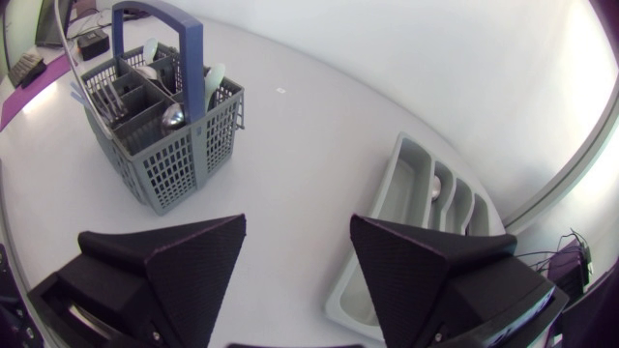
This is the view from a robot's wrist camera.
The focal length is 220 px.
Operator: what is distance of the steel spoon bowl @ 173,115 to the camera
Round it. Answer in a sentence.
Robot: I'd say 7 inches.
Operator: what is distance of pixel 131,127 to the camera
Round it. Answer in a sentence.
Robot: I'd say 7 inches.
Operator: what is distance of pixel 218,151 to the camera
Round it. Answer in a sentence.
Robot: I'd say 10 inches.
